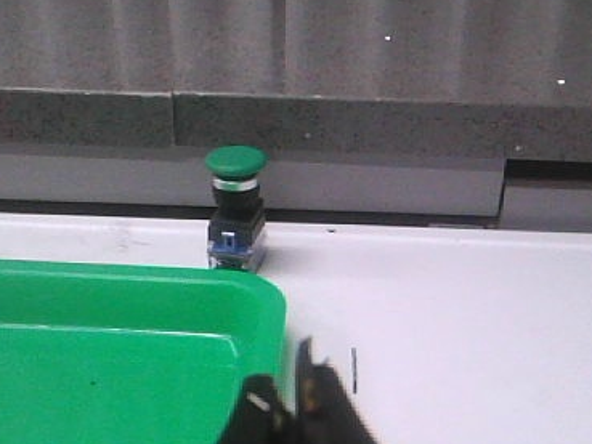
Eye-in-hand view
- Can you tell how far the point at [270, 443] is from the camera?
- About 3.6 in
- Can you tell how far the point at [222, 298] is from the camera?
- About 16.8 in
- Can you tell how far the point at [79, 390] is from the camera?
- About 15.2 in
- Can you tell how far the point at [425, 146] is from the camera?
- About 20.5 in
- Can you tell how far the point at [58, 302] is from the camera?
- About 17.0 in
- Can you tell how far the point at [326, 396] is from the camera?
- About 4.0 in
